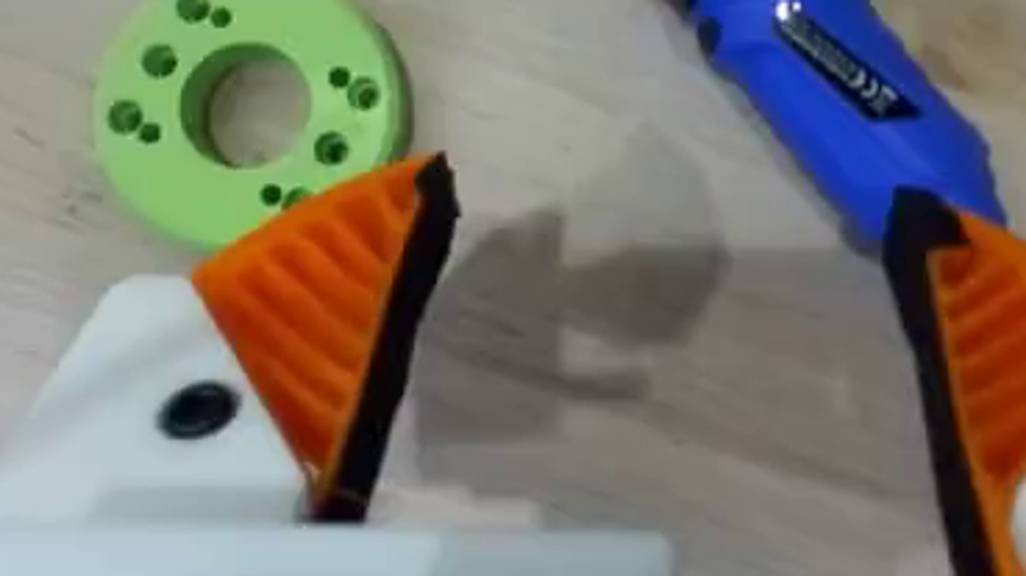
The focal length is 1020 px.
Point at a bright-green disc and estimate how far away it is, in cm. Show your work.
Pixel: (243, 12)
Edge pixels: (101, 163), (377, 25)
Size in pixels = √((377 − 101)² + (163 − 25)²) = 309 px
True size ≈ 8.9 cm
Depth = focal length × true size ÷ size in pixels = 1020 × 8.9 ÷ 309 = 29.4 cm
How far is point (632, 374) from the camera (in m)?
0.317
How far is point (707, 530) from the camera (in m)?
0.312
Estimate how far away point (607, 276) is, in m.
0.321
